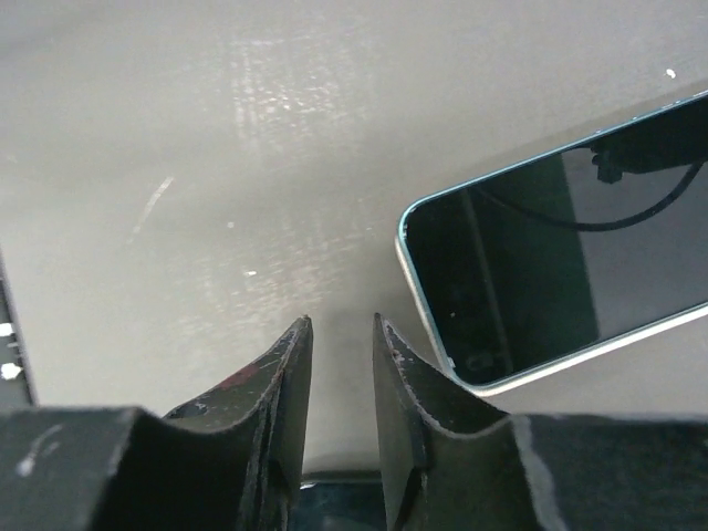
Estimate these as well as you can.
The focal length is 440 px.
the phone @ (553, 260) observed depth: 15.2 centimeters
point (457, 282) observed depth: 15.5 centimeters
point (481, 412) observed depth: 7.5 centimeters
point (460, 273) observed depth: 15.5 centimeters
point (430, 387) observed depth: 8.9 centimeters
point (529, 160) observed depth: 15.7 centimeters
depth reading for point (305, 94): 17.7 centimeters
